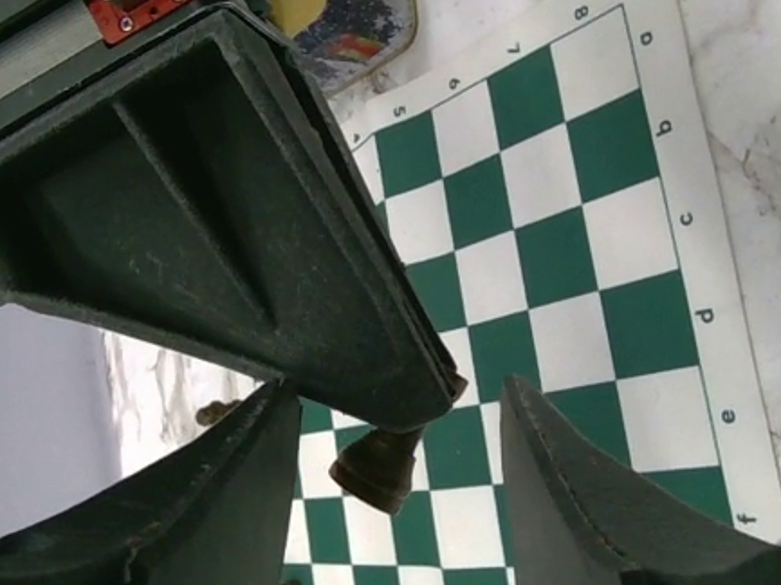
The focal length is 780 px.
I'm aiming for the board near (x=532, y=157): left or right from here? Right.
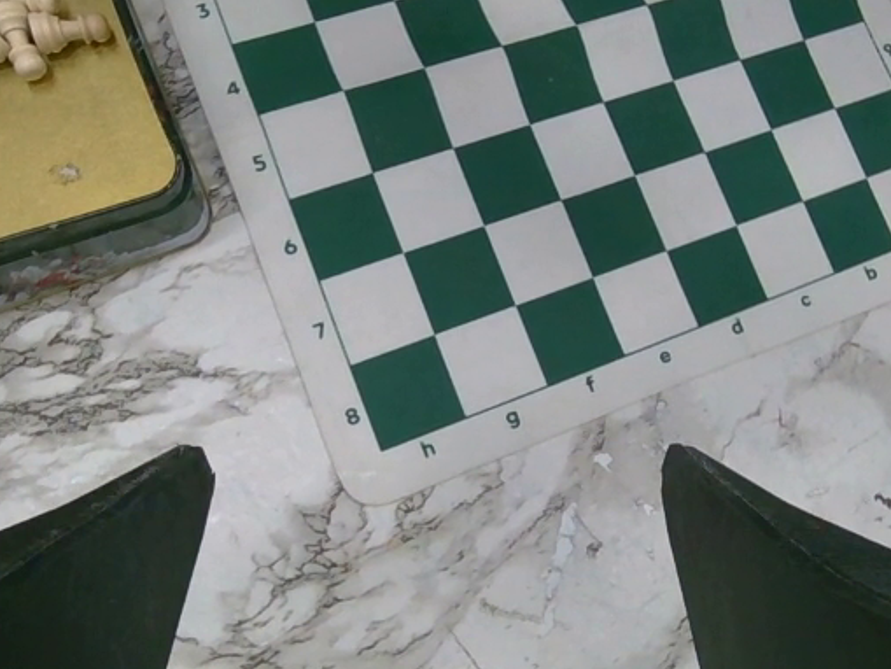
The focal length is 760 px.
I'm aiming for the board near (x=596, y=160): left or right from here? Right.
